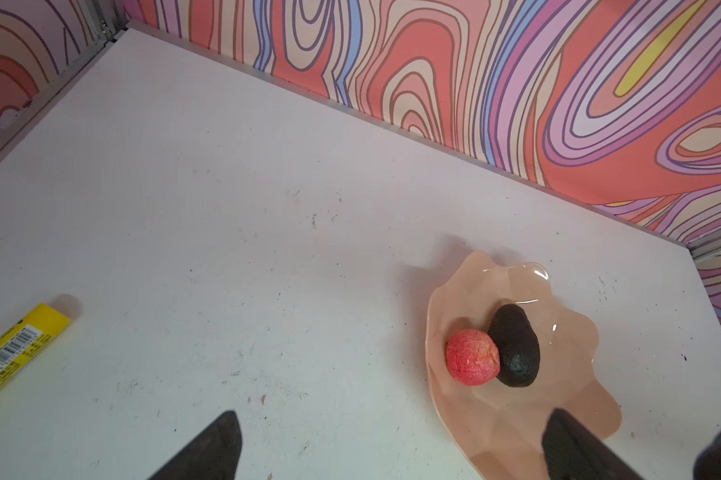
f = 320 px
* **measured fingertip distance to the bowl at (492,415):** 13 inches
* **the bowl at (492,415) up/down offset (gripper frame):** down by 9 inches
